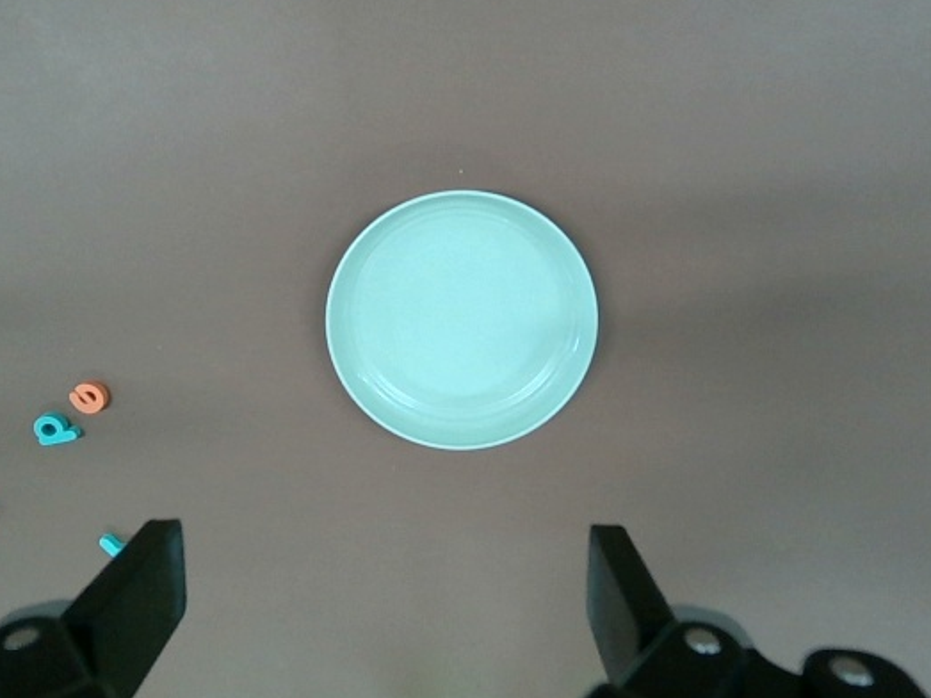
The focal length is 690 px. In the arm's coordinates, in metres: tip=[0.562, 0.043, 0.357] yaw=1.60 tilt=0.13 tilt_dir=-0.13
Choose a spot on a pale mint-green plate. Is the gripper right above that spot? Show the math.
Pale mint-green plate: at (463, 296)
Where the gripper would land: (428, 255)
Gap right in the image ≈ 0.026 m
Gap up in the image ≈ -0.032 m
Image right, in the arm's axes = (cos(yaw), sin(yaw)) = (cos(1.60), sin(1.60)) = (-0.029, 1.000)
Image up, in the arm's axes = (-sin(yaw), cos(yaw)) = (-1.000, -0.029)
Move = gap right · image right + gap up · image up = 0.026 · (-0.029, 1.000) + (-0.032) · (-1.000, -0.029) = (0.031, 0.027) m
New position = tip + move = (0.562, 0.043) + (0.031, 0.027) = (0.593, 0.070) m
Distance to move = √(0.031² + 0.027²) = 0.041 m
Lined up (within 0.02 m)? 0.041 ≥ 0.02, so no
